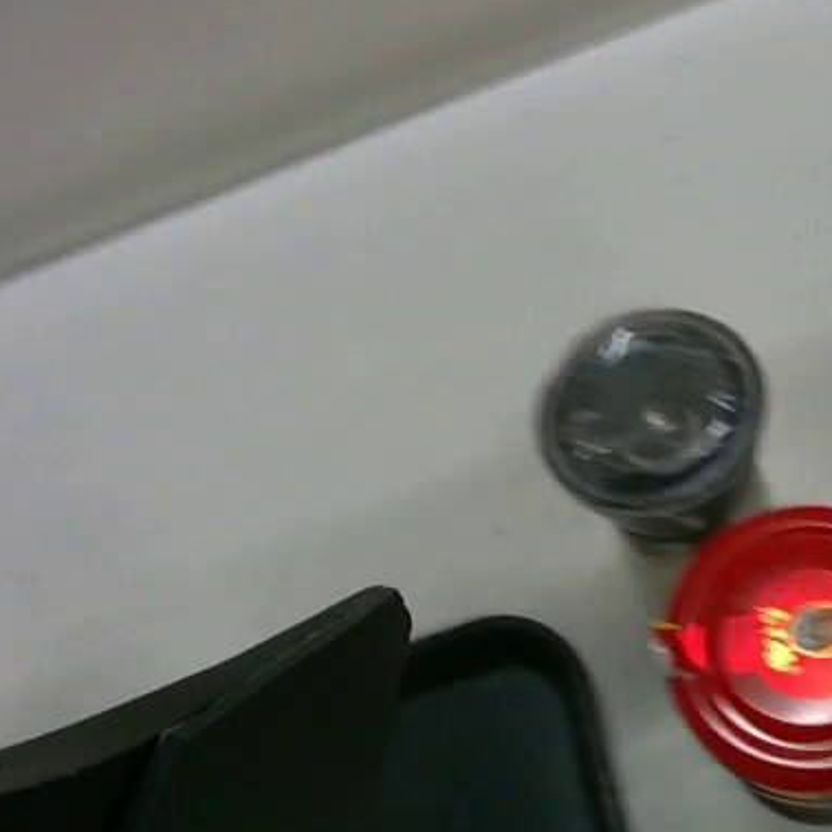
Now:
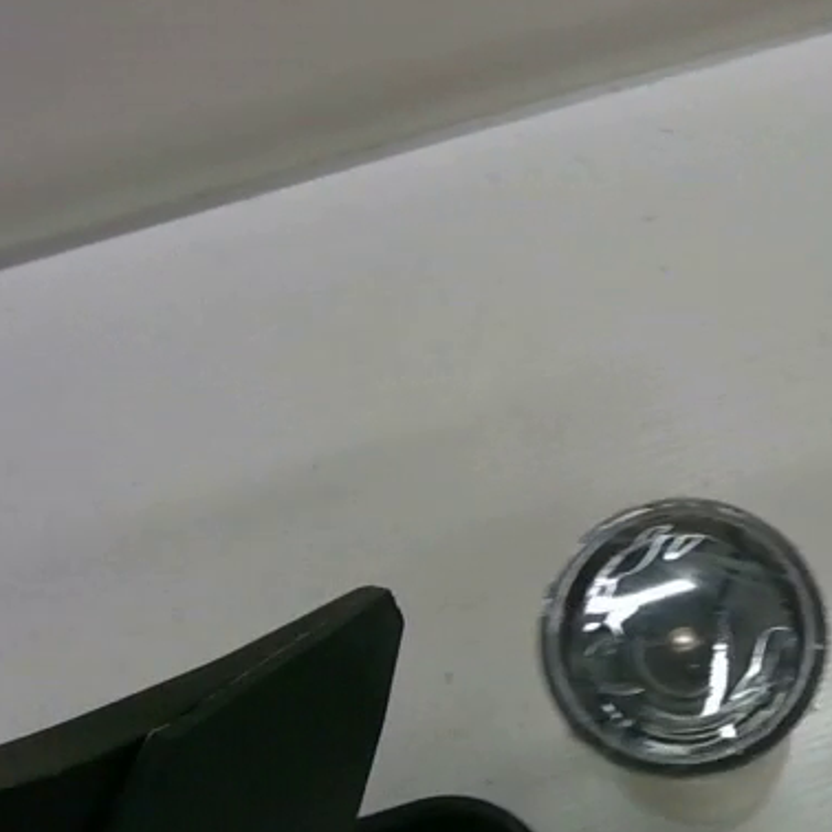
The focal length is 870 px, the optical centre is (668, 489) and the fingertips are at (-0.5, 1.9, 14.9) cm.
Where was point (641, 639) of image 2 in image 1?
[616, 412]
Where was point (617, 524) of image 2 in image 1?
[596, 330]
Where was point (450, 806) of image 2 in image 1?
[496, 621]
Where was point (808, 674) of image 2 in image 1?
[752, 426]
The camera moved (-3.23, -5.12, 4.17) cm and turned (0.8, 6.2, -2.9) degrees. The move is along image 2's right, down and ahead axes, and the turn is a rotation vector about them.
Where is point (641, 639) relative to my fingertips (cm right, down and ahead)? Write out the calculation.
In image 1: (616, 412)
Lens distortion: small
Without the rotation = (616, 412) rotated by (-0.8, -6.2, 2.9) degrees = (524, 418)
Shift in y = 418 - 639 = -221 px
Pixels from centre = 418 - 489 = -71 px
Depth = (focal length · move down - pixels from centre · move ahead) / shift = (870 · (-5.12) - (-71) · 4.17) / (-221) = (-4454.4 - (-296.07)) / (-221) = -4158.33 / (-221) = 18.8 cm
Right of the camera = (x - centre x) · depth / focal length = (641 - 668) · 18.8 / 870 = -0.6 cm
Down from the camera = (y - centre y) · depth / focal length = (639 - 489) · 18.8 / 870 = 3.2 cm
From the fingertips = (right, down, depth) - fingertips = (-0.6, 3.2, 18.8) - (-0.5, 1.9, 14.9) = (-0.1, 1.3, 3.9) cm
If I closed now, would that point be between the fingertips? no
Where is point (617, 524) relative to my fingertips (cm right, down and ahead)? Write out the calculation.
In image 1: (596, 330)
Lens distortion: small
Without the rotation = (596, 330) rotated by (-0.8, -6.2, 2.9) degrees = (508, 334)
Shift in y = 334 - 524 = -190 px
Pixels from centre = 334 - 489 = -155 px
Depth = (focal length · move down - pixels from centre · move ahead) / shift = (870 · (-5.12) - (-155) · 4.17) / (-190) = (-4454.4 - (-646.35)) / (-190) = -3808.05 / (-190) = 20.0 cm
Right of the camera = (x - centre x) · depth / focal length = (617 - 668) · 20.0 / 870 = -1.2 cm
Down from the camera = (y - centre y) · depth / focal length = (524 - 489) · 20.0 / 870 = 0.8 cm
From the fingertips = (right, down, depth) - fingertips = (-1.2, 0.8, 20.0) - (-0.5, 1.9, 14.9) = (-0.7, -1.1, 5.1) cm
If I closed now, would that point be between the fingertips? no
